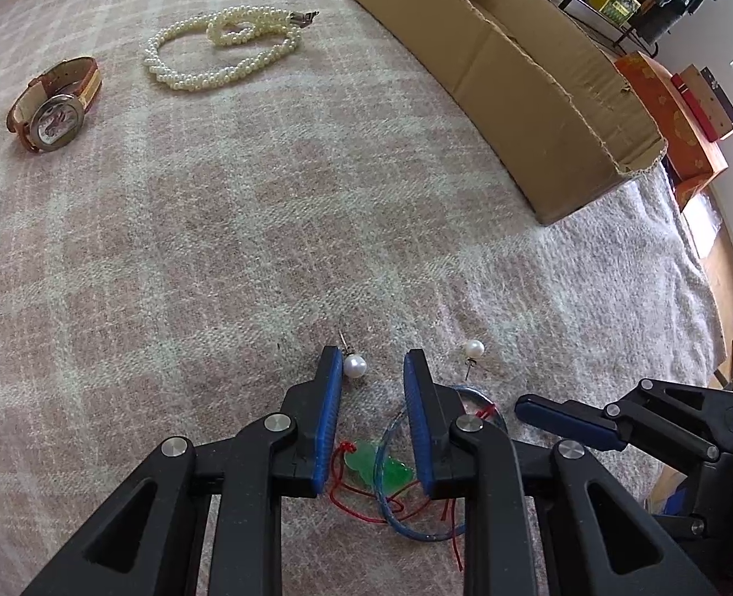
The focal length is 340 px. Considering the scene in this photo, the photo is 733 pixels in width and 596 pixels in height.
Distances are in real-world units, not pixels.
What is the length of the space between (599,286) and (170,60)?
0.300 m

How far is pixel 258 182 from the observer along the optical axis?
133 millimetres

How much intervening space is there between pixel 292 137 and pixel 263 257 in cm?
6.1

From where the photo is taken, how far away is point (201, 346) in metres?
0.112

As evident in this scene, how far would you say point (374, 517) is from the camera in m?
0.116

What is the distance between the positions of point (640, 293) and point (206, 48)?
0.346 m

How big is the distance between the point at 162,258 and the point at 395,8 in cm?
21.1

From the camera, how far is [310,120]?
148mm

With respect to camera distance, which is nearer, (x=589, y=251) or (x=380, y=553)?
(x=380, y=553)

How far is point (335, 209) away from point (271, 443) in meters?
0.099

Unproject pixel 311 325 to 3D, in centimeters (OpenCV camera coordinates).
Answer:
(-2.1, 1.0, 12.7)

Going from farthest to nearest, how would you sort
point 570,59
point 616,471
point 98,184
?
point 570,59 > point 616,471 > point 98,184

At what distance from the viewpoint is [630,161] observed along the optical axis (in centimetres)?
21.6

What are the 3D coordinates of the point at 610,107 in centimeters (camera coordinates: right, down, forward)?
(22.2, -16.6, 21.2)

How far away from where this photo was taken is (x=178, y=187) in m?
0.122

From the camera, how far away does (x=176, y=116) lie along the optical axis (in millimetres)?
128

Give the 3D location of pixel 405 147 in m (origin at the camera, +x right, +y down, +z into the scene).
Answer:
(0.020, -0.077, 0.161)

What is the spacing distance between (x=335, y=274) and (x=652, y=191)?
36.4 cm

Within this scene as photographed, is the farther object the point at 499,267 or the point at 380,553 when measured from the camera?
the point at 499,267

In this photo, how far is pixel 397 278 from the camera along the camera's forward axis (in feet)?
0.467

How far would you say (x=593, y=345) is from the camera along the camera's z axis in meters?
0.171

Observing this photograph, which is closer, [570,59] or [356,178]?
[356,178]

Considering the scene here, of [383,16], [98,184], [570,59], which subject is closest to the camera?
[98,184]
